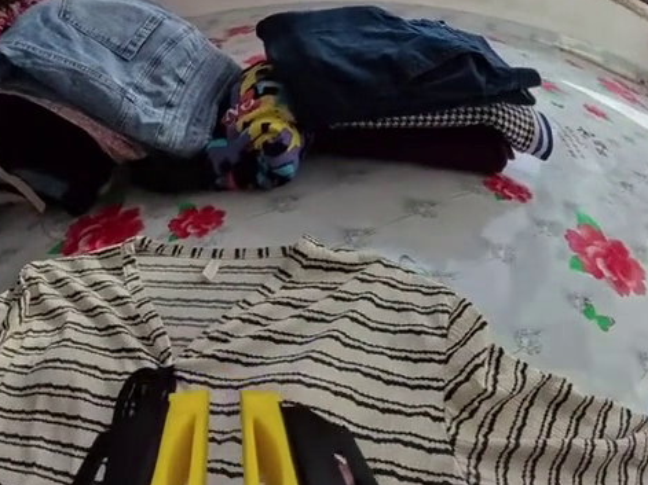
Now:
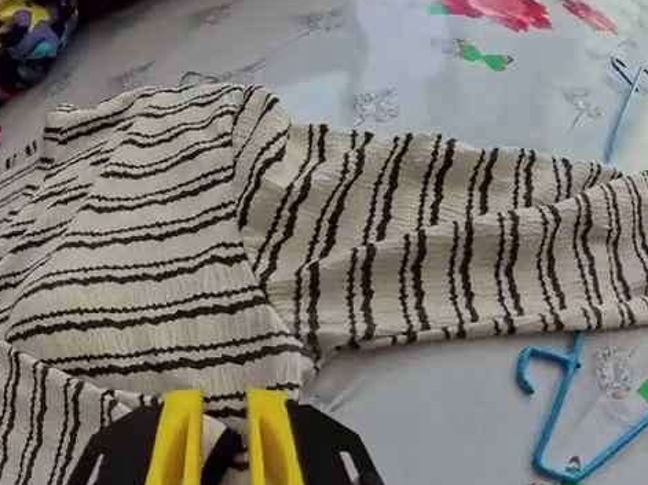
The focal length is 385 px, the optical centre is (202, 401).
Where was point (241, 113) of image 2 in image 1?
[457, 318]
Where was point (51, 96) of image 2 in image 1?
[280, 212]
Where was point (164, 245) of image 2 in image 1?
[389, 389]
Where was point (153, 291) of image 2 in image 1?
[378, 419]
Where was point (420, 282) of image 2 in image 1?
[534, 469]
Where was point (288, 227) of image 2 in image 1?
[472, 411]
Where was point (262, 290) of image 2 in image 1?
[451, 445]
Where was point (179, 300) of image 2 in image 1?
[396, 431]
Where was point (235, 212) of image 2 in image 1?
[444, 388]
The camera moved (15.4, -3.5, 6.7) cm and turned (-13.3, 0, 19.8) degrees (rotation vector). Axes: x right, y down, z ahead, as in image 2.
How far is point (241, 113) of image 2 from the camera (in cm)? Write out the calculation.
Same point in image 1: (457, 318)
Lens distortion: too large to triangulate
Depth by eye ≈ 19.7 cm
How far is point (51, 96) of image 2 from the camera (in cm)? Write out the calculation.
Same point in image 1: (280, 212)
Lens distortion: too large to triangulate
Depth by eye ≈ 31.4 cm
